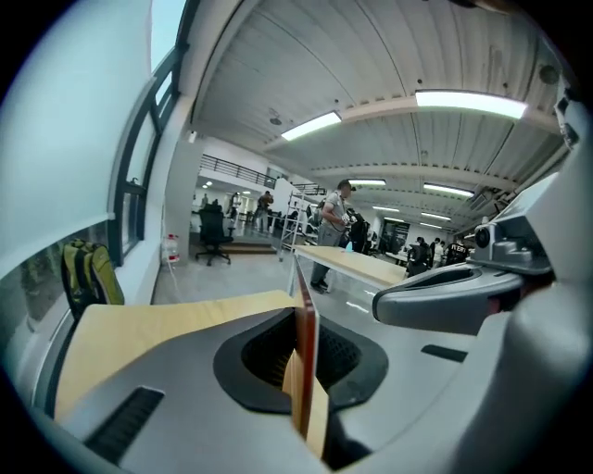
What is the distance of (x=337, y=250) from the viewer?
1.665m

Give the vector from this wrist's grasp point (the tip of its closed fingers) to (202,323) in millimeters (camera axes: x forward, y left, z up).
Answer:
(159, 231, -145)

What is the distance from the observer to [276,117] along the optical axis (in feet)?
6.861

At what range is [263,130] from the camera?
2.560 meters

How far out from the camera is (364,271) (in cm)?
95.0

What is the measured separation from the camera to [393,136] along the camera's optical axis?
6.025 ft

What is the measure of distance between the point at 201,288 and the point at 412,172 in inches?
176.41

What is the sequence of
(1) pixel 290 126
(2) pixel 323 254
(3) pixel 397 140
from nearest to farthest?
(2) pixel 323 254, (3) pixel 397 140, (1) pixel 290 126

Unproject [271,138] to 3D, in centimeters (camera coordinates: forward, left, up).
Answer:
(288.1, 57.1, 243.9)

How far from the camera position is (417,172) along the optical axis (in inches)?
93.95

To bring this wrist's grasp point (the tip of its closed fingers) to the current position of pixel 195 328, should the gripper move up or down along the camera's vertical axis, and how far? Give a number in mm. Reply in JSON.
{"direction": "down", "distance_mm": 146}

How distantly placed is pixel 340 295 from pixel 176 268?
2598 mm

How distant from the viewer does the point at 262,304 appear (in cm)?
42.0

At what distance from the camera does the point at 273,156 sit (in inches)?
141.28

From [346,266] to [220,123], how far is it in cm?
370.4

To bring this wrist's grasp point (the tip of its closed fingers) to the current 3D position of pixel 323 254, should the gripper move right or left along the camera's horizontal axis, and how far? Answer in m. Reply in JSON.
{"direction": "right", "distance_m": 0.253}

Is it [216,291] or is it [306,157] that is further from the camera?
[306,157]

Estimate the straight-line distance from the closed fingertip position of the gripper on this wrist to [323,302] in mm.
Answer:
2021

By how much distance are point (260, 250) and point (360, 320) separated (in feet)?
8.636

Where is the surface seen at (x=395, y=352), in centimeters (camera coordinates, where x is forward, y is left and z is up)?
(108.8, -108.0, -122.1)

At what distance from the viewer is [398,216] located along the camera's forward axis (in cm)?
472.5

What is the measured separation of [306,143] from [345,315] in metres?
3.515

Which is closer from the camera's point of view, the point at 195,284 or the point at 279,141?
the point at 195,284

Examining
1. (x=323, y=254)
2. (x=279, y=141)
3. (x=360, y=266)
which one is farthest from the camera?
(x=279, y=141)

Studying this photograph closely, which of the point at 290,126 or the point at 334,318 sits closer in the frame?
the point at 334,318

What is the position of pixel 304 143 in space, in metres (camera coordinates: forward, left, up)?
(2.918, -0.198, 2.282)

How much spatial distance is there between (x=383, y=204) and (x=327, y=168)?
2623 millimetres
